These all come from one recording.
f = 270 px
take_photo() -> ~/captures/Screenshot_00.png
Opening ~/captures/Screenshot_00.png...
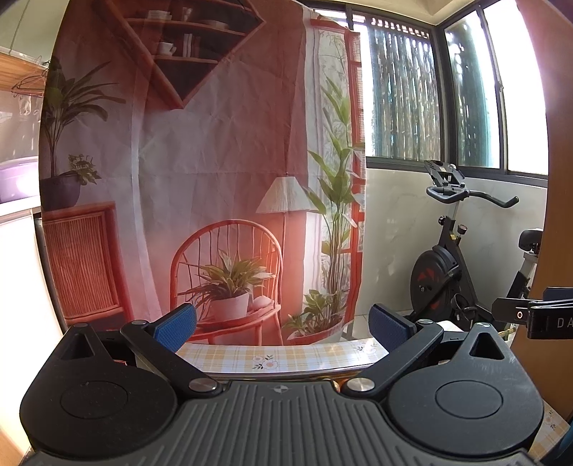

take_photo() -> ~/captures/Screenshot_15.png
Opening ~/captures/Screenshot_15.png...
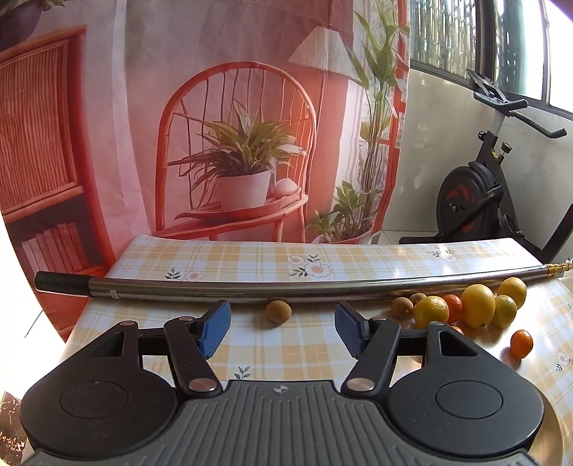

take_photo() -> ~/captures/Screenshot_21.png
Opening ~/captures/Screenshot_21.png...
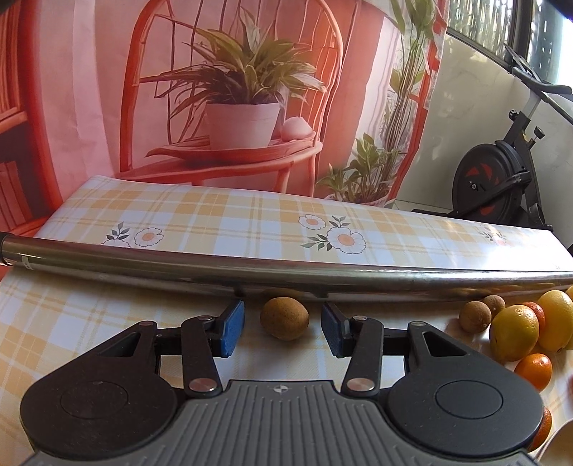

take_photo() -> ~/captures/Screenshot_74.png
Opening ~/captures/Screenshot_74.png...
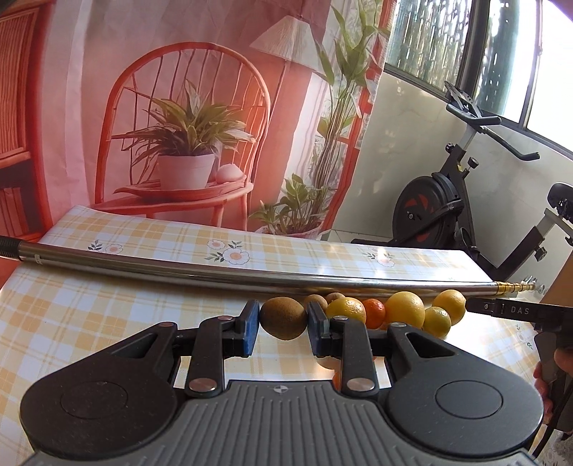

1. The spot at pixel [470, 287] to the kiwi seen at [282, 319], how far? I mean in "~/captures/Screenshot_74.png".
about 43.8 cm
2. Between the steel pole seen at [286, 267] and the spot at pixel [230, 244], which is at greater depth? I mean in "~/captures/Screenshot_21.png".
the spot at pixel [230, 244]
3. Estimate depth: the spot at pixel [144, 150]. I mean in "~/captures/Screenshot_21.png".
about 35.1 cm
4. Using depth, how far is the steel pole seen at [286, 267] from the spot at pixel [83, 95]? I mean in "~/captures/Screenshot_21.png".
about 34.3 cm
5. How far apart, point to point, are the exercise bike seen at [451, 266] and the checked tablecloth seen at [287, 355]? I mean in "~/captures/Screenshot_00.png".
about 103.2 cm
